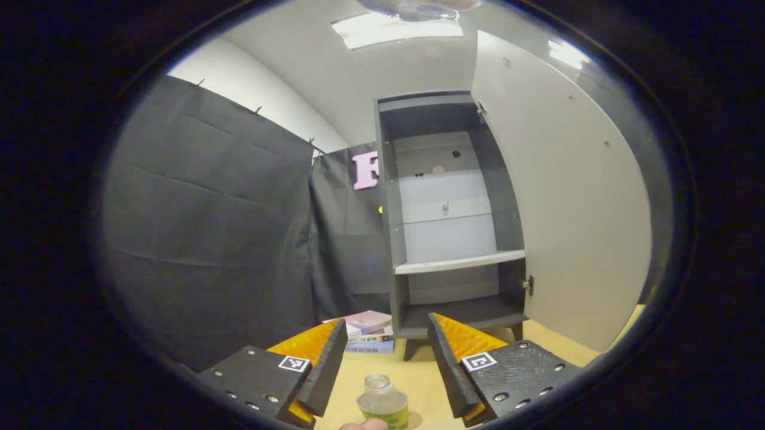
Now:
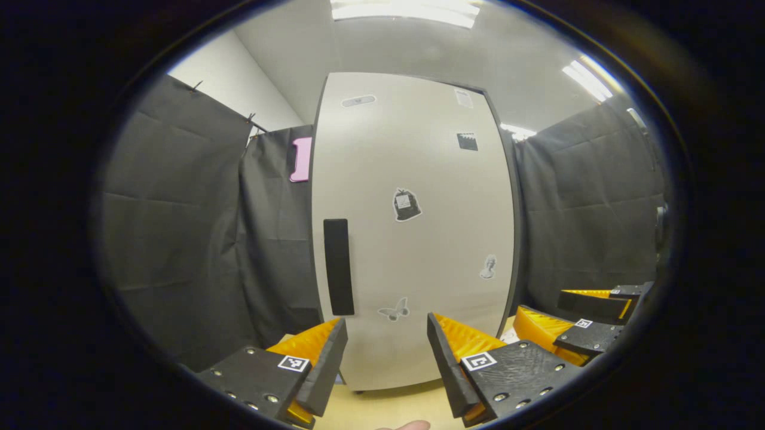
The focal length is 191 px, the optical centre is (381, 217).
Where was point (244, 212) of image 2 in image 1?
[315, 215]
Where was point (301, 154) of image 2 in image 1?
[360, 167]
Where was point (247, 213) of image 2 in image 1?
[318, 216]
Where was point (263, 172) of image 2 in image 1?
[330, 184]
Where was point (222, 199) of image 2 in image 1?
[295, 205]
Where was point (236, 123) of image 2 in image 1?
[301, 146]
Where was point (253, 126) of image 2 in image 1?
[314, 149]
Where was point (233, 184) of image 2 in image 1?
[304, 194]
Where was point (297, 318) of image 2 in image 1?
[356, 303]
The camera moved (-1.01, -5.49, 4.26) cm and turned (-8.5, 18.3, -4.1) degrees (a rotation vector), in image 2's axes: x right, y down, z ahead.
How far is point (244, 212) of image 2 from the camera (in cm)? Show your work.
In image 1: (315, 215)
Lens distortion: too large to triangulate
Depth ≈ 24.0 cm
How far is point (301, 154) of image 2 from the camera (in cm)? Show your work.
In image 1: (360, 167)
Lens distortion: too large to triangulate
Depth ≈ 27.9 cm
